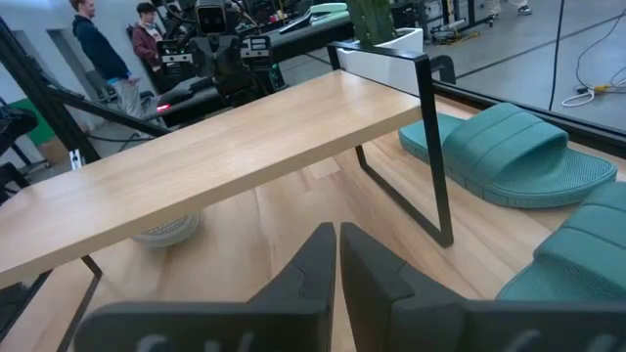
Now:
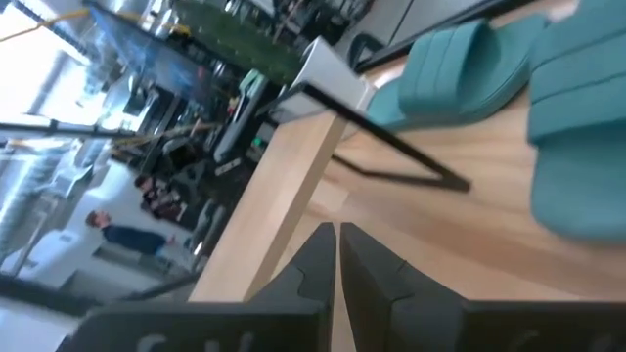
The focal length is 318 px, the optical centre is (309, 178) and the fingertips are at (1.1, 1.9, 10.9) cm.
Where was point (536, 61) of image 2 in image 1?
[597, 198]
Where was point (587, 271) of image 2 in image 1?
out of view
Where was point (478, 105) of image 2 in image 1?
[506, 192]
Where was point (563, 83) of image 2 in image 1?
[606, 232]
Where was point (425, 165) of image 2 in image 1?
[437, 208]
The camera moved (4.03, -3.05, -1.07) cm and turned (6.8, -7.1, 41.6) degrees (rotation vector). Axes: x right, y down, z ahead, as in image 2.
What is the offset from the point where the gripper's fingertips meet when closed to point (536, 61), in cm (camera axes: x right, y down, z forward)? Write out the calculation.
Match in image 1: (597, 198)
Lens distortion: small
Corrected for the turn = (597, 198) rotated by (-6.8, 7.1, -41.6) degrees = (611, 6)
Parallax in x = 611 - 536 = 75 px
Pixels from centre = 611 - 309 = 302 px
Depth = (focal length * move right - pixels from centre * move ahead) / parallax = (318 * 4.03 - 302 * (-1.07)) / 75 = (1281.54 - (-323.14)) / 75 = 1604.68 / 75 = 21.4 cm
Right of the camera ≈ 15.5 cm
Down from the camera ≈ -8.0 cm
Offset = (right, down, depth) - fingertips = (15.5, -8.0, 21.4) - (1.1, 1.9, 10.9) = (14.4, -9.9, 10.5) cm
Between the fingers? no
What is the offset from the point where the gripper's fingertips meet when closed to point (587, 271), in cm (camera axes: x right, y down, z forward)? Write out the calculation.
Match in image 1: out of view, so can't triangulate
Depth by eye ≈ 18.4 cm
Right of the camera ≈ 16.3 cm
Down from the camera ≈ 5.5 cm
Offset = (right, down, depth) - fingertips = (16.3, 5.5, 18.4) - (1.1, 1.9, 10.9) = (15.2, 3.6, 7.5) cm
Between the fingers? no
